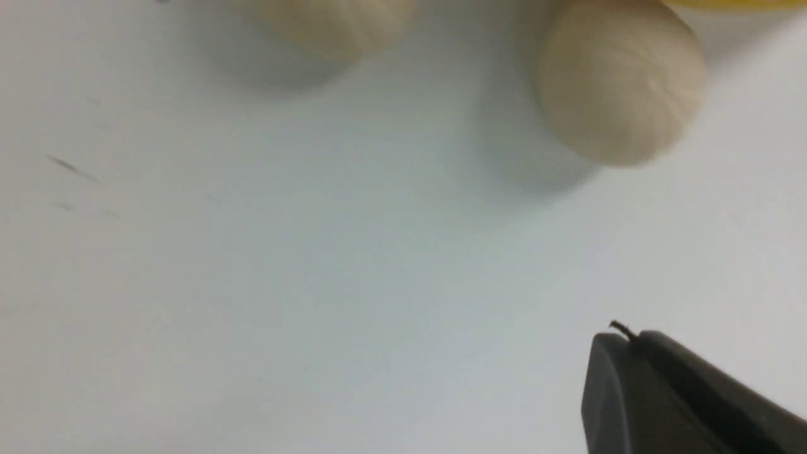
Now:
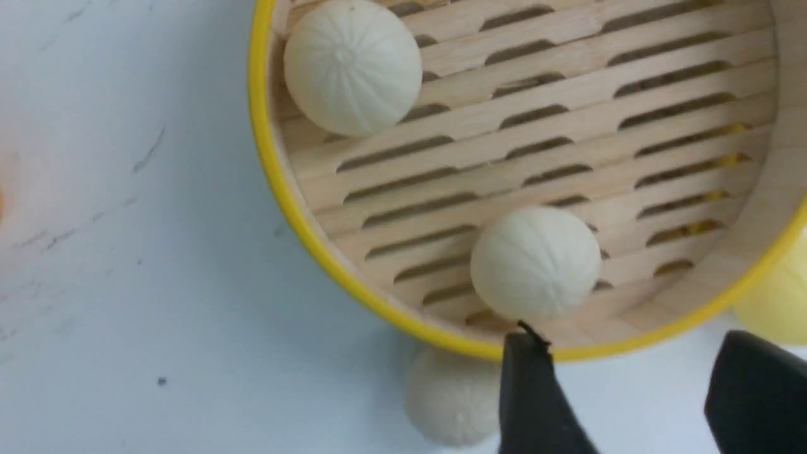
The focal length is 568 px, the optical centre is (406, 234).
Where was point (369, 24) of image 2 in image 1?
out of view
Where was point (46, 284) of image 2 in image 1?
out of view
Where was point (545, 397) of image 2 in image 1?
on the gripper
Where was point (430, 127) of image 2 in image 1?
out of view
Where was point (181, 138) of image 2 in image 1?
out of view
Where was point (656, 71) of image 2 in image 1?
out of view
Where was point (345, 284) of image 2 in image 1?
out of view
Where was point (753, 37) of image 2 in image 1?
out of view
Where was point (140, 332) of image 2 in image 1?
out of view
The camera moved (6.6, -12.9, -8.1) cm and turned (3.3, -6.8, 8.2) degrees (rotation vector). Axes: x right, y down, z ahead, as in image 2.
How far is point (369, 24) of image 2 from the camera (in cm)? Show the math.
Same point in image 1: out of view, so can't triangulate
Estimated depth ≈ 19.5 cm
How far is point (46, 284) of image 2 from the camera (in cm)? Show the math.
Same point in image 1: out of view, so can't triangulate
Estimated depth ≈ 26.7 cm
